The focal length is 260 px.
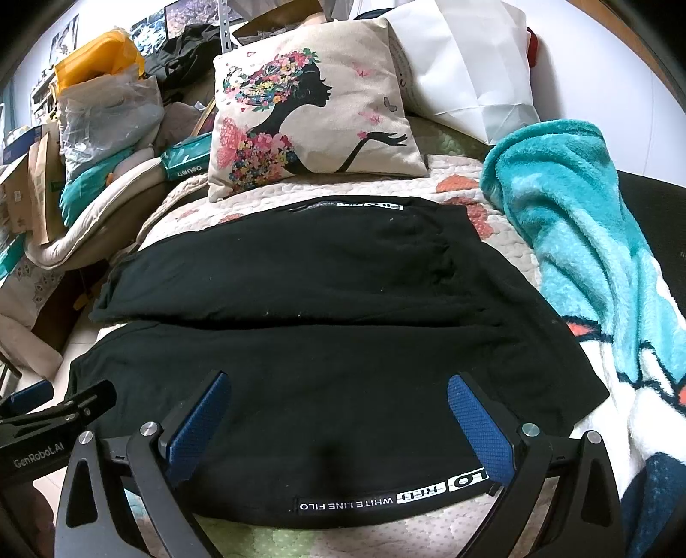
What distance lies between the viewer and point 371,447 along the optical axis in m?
0.139

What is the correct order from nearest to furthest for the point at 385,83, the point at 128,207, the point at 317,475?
the point at 317,475 → the point at 385,83 → the point at 128,207

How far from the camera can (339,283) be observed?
0.226m

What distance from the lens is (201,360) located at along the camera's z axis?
18.7cm

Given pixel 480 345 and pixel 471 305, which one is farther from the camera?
pixel 471 305

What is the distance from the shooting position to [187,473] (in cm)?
6.1

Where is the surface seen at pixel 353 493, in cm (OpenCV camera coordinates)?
(0.8, 11.4, 12.1)

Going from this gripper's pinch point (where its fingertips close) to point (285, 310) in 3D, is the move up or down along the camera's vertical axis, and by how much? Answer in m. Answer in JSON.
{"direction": "up", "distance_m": 0.025}

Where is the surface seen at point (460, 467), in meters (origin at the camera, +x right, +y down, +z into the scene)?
(0.072, 0.103, 0.121)

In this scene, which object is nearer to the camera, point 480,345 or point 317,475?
point 317,475

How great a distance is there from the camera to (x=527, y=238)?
241 mm

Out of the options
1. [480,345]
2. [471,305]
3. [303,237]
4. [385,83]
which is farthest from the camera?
[385,83]

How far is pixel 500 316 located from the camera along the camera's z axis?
7.06 inches

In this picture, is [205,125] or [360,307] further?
[205,125]

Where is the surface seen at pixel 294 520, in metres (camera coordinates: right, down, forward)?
(-0.026, 0.130, 0.110)

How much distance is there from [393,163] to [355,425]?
1.159 ft

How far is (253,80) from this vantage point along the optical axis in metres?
0.321

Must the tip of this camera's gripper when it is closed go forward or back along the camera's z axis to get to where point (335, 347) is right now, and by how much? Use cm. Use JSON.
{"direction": "forward", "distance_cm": 5.5}

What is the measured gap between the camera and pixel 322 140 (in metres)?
0.338

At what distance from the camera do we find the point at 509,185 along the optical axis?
22.5 centimetres

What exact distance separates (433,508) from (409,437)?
50 millimetres

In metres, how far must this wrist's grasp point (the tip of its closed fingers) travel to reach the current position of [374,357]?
0.053

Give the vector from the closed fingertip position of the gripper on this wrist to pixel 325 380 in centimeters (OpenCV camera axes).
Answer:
(-1.0, 2.0, 4.2)

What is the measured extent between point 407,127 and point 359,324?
35.3 centimetres

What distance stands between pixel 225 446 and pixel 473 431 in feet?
0.493

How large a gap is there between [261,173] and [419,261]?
298 millimetres

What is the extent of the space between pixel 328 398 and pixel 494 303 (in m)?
0.147
